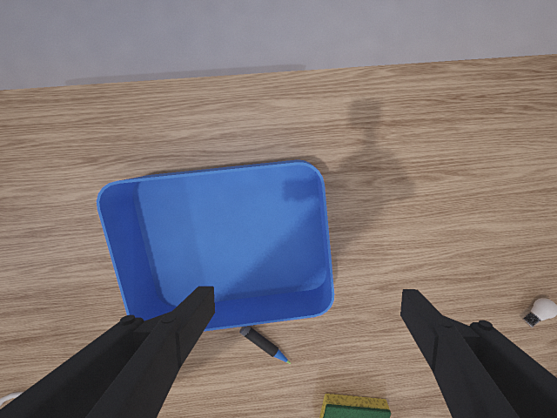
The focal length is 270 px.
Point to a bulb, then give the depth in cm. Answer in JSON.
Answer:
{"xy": [540, 312], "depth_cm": 35.5}

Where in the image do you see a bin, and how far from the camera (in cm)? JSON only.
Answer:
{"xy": [222, 241], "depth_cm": 37.7}

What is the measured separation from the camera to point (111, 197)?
1.084 ft

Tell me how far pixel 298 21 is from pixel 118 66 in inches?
7.45

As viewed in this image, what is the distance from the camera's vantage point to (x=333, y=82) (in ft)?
1.078

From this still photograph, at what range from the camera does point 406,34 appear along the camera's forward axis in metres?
0.229

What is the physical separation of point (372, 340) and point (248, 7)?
16.90 inches

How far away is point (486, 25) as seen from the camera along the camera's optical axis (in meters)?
0.215

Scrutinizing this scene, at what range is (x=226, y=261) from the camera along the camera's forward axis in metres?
0.383

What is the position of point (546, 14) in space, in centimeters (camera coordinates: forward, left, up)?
(19.6, -21.7, 15.8)

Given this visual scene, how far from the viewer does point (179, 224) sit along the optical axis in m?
0.376

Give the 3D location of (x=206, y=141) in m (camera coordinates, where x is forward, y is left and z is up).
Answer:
(0.354, 0.086, 0.083)

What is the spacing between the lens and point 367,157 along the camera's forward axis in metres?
0.345

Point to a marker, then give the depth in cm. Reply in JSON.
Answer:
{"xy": [263, 343], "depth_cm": 39.6}

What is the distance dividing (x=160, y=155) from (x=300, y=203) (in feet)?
0.600

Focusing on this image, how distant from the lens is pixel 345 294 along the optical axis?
38.8 centimetres
